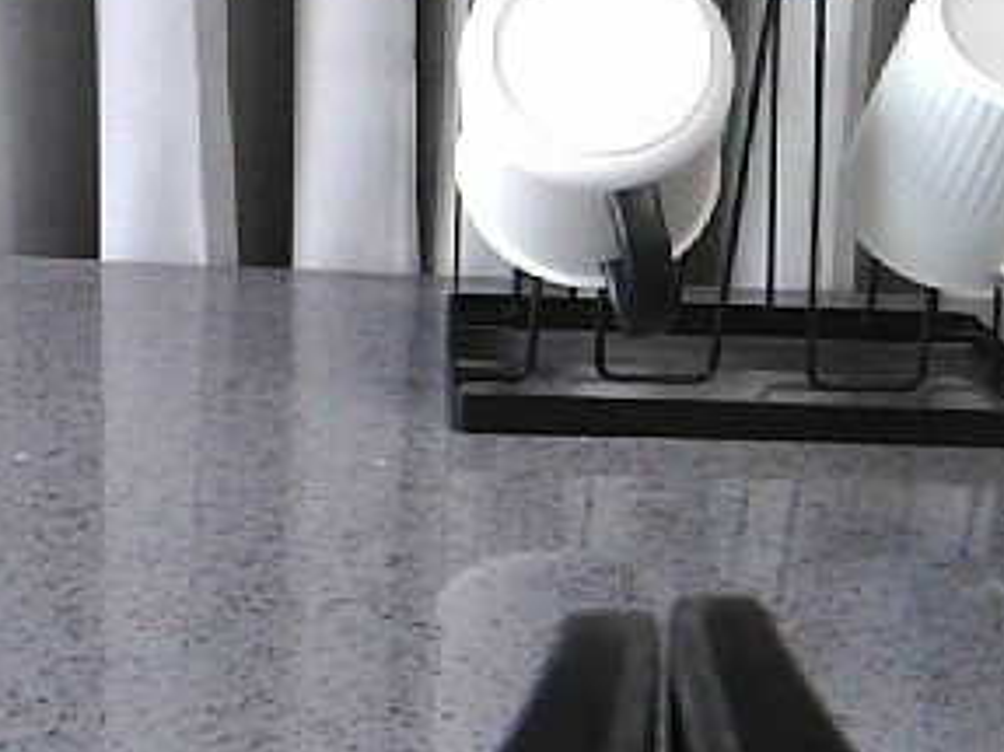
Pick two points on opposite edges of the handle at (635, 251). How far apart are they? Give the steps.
True span ≈ 4.8 cm
Edges: (621, 188), (654, 335)
Span in the image = sqrt((654 - 621)^2 + (335 - 188)^2) = 151 px
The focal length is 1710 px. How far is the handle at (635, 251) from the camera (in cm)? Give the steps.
Distance from the camera = focal length * true span / span in the image = 1710 * 4.8 / 151 = 54.4 cm
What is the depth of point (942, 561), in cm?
50.9
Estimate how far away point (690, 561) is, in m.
0.494
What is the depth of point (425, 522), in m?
0.506
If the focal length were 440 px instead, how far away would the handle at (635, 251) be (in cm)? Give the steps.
Distance from the camera = focal length * true span / span in the image = 440 * 4.8 / 151 = 14.0 cm
